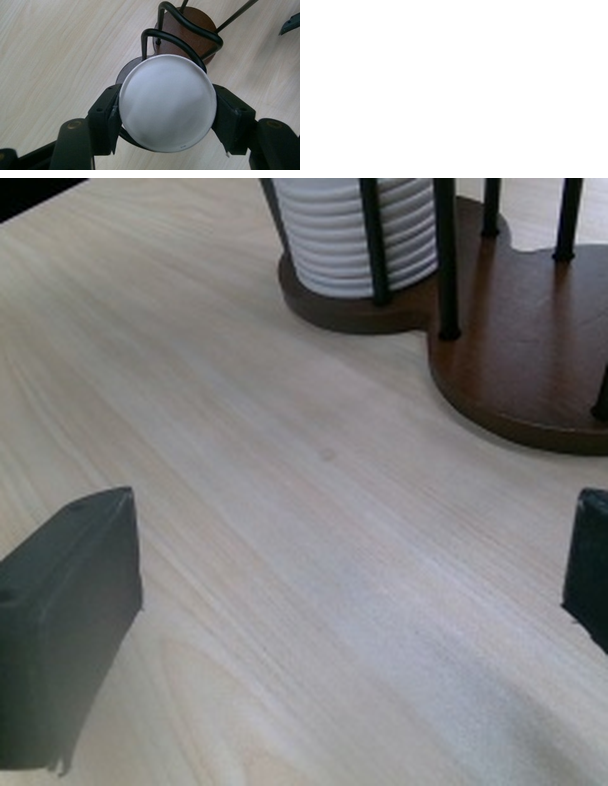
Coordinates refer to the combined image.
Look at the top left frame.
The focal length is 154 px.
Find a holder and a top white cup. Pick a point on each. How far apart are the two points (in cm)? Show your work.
Holder: at (187, 24), depth ≈ 12.8 cm
Top white cup: at (168, 101), depth ≈ 8.3 cm
Gap in the image plane ≈ 6.3 cm
Depth gap = 12.8 - 8.3 = 4.5 cm
Total distance = sqrt(gap in the image plane^2 + depth gap^2) = sqrt(6.3^2 + 4.5^2) = 7.7 cm
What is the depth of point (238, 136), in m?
0.07
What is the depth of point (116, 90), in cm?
9.0
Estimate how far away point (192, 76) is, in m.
0.08
